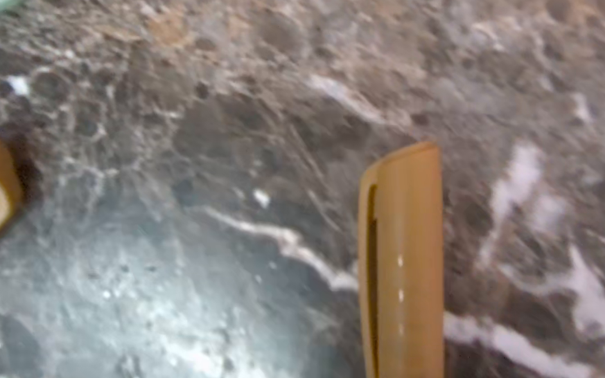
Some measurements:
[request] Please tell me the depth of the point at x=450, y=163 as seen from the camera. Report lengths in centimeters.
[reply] About 9.8 cm.
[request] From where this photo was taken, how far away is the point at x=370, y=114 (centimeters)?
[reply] Maybe 10.0 cm.
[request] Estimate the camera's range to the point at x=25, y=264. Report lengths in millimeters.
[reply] Roughly 122 mm.
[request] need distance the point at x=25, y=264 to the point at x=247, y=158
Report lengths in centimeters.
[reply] 5.4 cm or so.
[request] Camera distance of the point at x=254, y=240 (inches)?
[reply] 4.3 in.
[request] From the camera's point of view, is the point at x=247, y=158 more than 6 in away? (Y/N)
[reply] N
